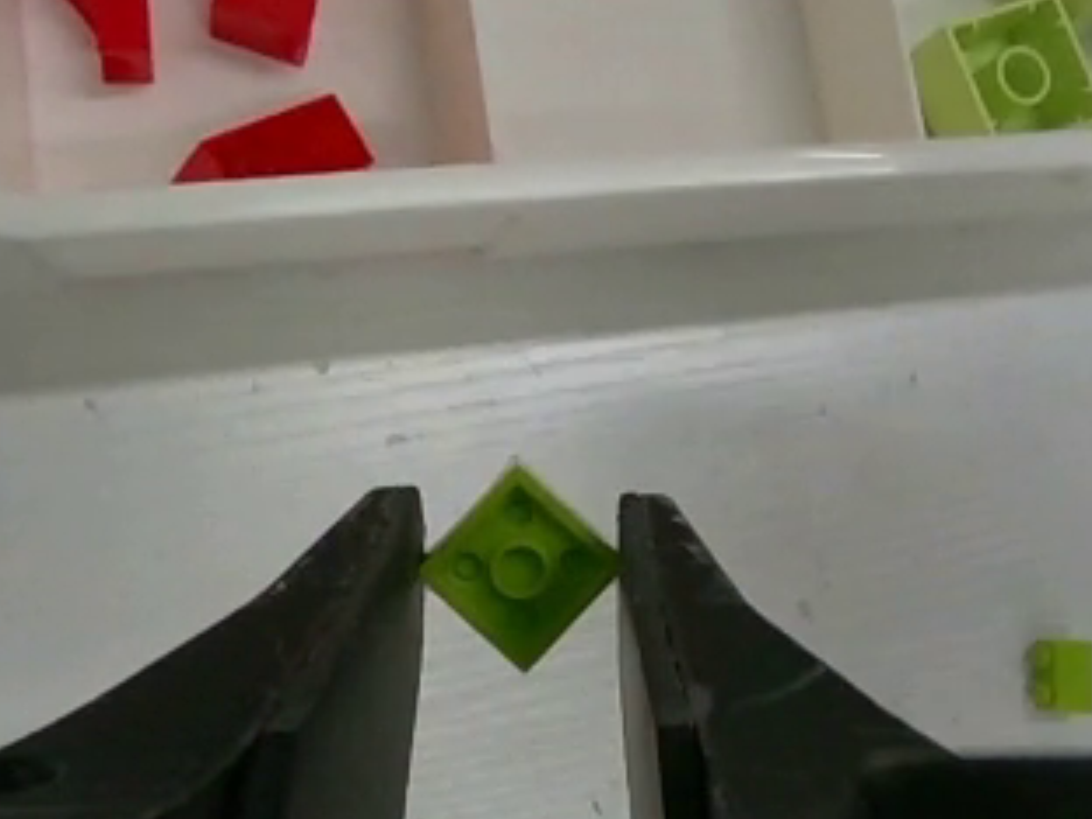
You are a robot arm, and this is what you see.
1. Before I do anything, I need to know how wide the small green square lego at [523, 565] is.
1.6 centimeters
2. Give me the range from the camera to the tiny green lego at [1002, 71].
29.9 centimeters
